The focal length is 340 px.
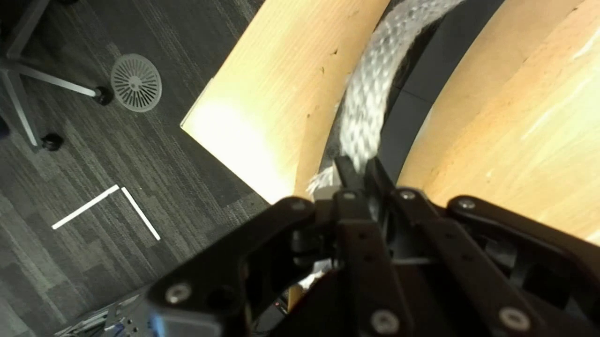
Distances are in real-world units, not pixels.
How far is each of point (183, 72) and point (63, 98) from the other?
1.994ft

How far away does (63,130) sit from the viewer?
1548mm

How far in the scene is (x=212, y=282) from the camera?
8.7 centimetres

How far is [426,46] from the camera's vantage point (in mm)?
241

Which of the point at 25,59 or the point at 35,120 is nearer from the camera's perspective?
the point at 25,59

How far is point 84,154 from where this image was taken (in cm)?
156.4

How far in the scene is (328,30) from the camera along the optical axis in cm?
32.3

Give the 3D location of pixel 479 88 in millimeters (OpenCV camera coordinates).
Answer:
(134, -58, 260)

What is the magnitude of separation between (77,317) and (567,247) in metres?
2.40

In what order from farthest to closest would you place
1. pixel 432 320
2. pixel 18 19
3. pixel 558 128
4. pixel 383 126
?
1. pixel 18 19
2. pixel 558 128
3. pixel 383 126
4. pixel 432 320

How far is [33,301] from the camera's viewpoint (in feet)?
6.38

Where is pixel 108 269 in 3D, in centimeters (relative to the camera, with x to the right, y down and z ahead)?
(-99.2, 53.3, 174.2)

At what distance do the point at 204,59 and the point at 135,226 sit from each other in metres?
0.87

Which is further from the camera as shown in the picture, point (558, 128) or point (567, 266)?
point (558, 128)

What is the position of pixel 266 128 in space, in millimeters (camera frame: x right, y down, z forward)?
(-39, -38, 364)

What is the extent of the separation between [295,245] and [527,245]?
74 millimetres

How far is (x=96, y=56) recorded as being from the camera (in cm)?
140.6

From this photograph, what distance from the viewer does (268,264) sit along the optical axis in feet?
0.35

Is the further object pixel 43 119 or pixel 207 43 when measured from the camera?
pixel 43 119

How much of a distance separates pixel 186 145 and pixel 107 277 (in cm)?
90.1

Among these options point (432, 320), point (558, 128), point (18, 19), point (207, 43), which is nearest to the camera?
point (432, 320)

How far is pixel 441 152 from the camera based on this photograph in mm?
281

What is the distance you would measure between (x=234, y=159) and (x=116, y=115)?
132.2cm
